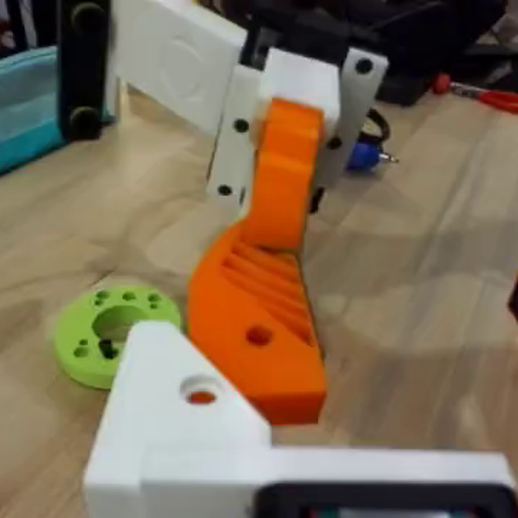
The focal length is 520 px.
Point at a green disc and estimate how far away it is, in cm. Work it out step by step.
Location: (101, 315)
Edges: (63, 369), (156, 289)
Size in pixels = √((156 − 63)² + (369 − 289)²) = 123 px
Actual size ≈ 9.0 cm
Depth = focal length × actual size / size in pixels = 520 × 9.0 / 123 = 38.0 cm
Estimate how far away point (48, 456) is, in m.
0.309
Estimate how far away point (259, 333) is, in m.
0.130
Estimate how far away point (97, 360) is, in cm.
34.4
